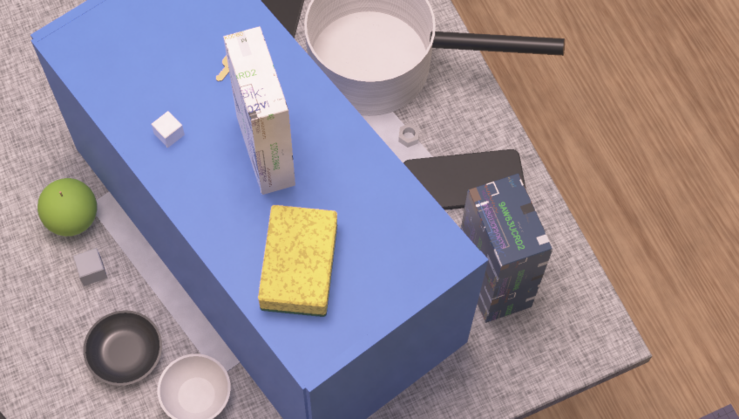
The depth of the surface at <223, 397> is 5.1 feet.
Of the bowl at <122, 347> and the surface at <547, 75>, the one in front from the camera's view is the bowl at <122, 347>.
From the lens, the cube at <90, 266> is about 5.3 feet away.
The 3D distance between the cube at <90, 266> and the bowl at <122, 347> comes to 0.4 feet.
